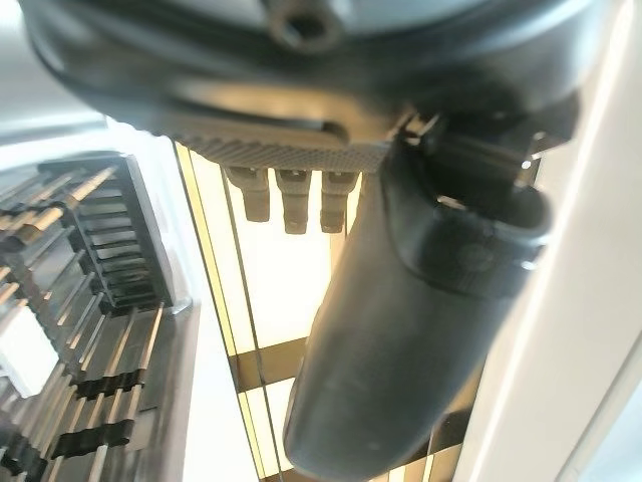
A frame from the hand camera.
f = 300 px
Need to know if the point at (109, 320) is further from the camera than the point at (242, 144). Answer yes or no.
yes
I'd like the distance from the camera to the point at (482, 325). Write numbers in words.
six centimetres
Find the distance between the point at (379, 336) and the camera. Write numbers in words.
six centimetres
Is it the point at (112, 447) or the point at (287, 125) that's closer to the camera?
the point at (287, 125)
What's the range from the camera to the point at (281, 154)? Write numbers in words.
seven centimetres
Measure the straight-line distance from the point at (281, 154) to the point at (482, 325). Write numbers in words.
six centimetres
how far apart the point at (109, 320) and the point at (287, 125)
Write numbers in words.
forty-eight centimetres
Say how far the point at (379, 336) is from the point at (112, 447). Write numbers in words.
thirty-three centimetres
